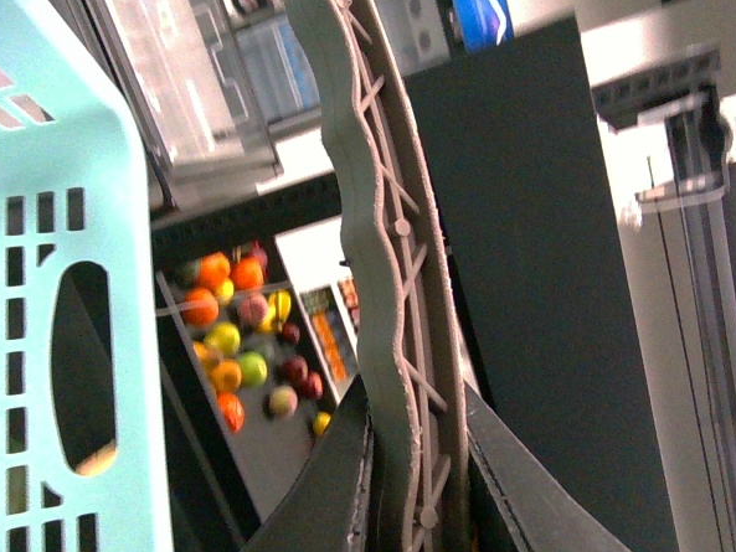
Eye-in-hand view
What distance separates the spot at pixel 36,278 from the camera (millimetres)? The depth is 268 millimetres.
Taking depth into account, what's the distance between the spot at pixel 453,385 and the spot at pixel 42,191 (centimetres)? Best guess: 28.6 centimetres.
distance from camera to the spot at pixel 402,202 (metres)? The depth is 0.083 metres.
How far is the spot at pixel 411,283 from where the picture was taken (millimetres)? Around 79 millimetres.
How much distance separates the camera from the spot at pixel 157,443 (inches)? Depth: 9.3 inches.
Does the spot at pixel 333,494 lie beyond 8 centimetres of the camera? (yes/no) No
